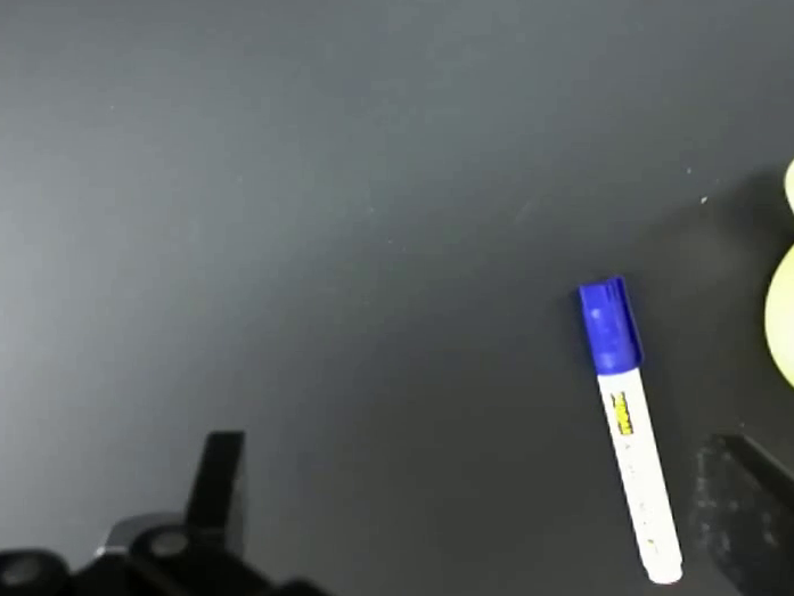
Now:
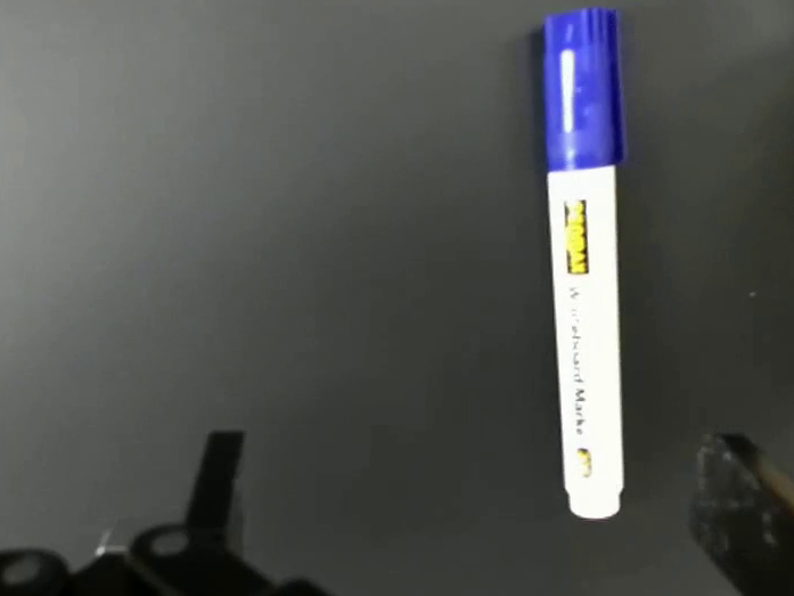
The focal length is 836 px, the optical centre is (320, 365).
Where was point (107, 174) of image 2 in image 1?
[322, 413]
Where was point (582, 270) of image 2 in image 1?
[629, 432]
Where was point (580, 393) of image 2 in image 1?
[642, 506]
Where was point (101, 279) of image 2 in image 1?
[324, 476]
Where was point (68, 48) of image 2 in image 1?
[292, 344]
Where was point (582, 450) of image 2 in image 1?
[650, 541]
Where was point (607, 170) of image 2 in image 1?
[634, 371]
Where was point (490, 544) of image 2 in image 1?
out of view
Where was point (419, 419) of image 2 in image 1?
[539, 534]
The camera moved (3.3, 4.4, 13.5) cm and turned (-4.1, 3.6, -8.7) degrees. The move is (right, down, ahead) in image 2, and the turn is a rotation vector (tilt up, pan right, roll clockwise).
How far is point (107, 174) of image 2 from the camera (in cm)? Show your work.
Match in image 1: (322, 413)
Lens distortion: small
With the camera's turn undone = (322, 413) rotated by (4.1, -3.6, 8.7) degrees = (267, 349)
Shift in y = 349 - 174 = 175 px
Pixels from centre = 349 - 365 = -16 px
Depth = (focal length * move down - pixels from centre * move ahead) / shift = (836 * 4.4 - (-16) * 13.5) / 175 = (3678.4 - (-216)) / 175 = 3894.4 / 175 = 22.3 cm
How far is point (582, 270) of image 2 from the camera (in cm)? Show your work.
Match in image 1: (629, 432)
Lens distortion: small
With the camera's turn undone = (629, 432) rotated by (4.1, -3.6, 8.7) degrees = (561, 412)
Shift in y = 412 - 270 = 142 px
Pixels from centre = 412 - 365 = 47 px
Depth = (focal length * move down - pixels from centre * move ahead) / shift = (836 * 4.4 - 47 * 13.5) / 142 = (3678.4 - 634.5) / 142 = 3043.9 / 142 = 21.4 cm
